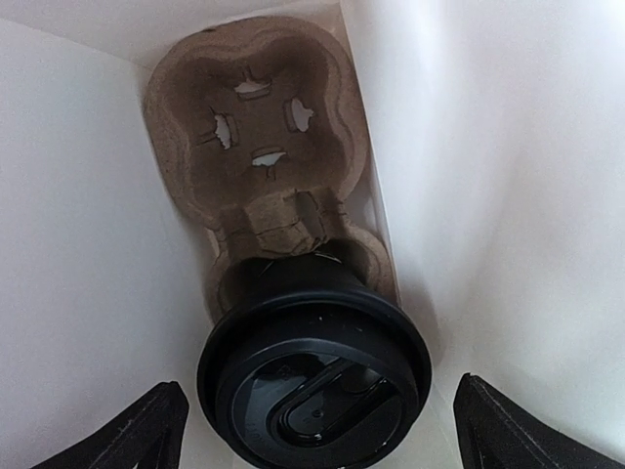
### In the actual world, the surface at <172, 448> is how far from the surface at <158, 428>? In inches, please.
~0.5 inches.

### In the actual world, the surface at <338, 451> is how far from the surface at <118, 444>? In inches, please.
~3.2 inches.

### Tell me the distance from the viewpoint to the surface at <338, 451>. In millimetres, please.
~107 millimetres.

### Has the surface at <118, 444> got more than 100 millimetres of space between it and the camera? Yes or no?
No.

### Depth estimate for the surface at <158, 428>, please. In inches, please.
~3.2 inches.

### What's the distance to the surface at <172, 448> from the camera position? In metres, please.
~0.086 metres.

